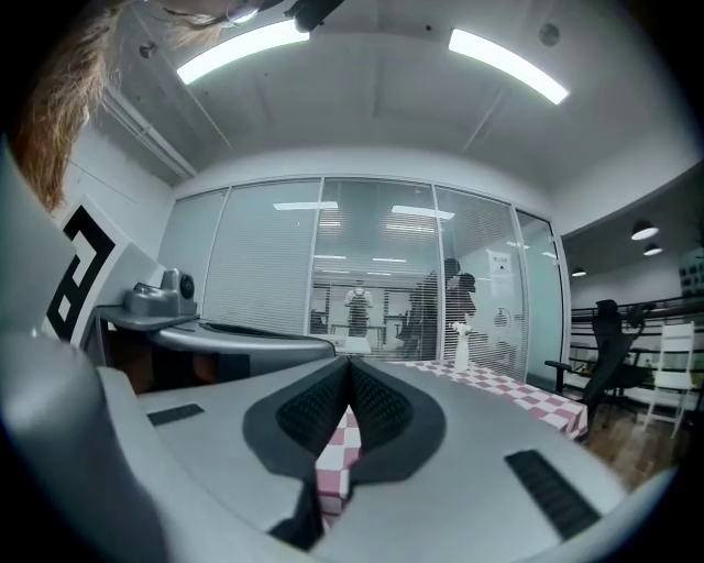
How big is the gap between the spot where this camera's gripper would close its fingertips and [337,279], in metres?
1.189

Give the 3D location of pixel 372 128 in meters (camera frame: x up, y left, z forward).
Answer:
(1.776, -0.229, 1.562)

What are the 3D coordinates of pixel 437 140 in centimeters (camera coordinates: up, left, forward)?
(163.5, -99.5, 150.3)

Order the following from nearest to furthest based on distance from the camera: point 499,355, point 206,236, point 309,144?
point 499,355
point 206,236
point 309,144

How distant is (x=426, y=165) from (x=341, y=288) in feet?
5.019

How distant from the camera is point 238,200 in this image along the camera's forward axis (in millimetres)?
1455

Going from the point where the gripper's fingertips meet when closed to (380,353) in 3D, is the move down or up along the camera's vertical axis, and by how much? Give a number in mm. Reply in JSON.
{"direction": "down", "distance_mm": 518}

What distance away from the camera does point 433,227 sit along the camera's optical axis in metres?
1.343

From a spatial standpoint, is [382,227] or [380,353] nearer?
[380,353]

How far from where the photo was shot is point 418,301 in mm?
1247

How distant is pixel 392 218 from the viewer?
1.366m

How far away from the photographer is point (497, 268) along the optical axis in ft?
4.151

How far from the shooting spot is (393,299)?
125.5 centimetres

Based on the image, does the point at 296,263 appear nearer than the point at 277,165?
Yes

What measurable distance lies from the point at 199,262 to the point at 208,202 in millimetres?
732

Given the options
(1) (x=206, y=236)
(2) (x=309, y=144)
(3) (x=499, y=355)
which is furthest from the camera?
(2) (x=309, y=144)

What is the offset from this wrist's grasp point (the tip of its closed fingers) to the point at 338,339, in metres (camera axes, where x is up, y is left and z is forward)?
(-0.409, 0.105, 1.108)

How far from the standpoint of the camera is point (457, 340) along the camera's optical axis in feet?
3.852

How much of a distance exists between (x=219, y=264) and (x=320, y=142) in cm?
167.9

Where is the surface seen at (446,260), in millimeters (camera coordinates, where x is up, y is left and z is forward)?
(154, -783, 1289)

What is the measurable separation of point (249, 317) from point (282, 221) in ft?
2.895

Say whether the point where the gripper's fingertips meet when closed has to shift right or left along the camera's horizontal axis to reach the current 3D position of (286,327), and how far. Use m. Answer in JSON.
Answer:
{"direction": "left", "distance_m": 0.515}

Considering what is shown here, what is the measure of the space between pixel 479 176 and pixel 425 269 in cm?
137.3

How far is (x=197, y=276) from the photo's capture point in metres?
1.318

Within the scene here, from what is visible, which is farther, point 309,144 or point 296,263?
point 309,144

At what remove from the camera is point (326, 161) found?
1.492 m

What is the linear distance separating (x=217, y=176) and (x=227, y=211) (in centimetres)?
68.2
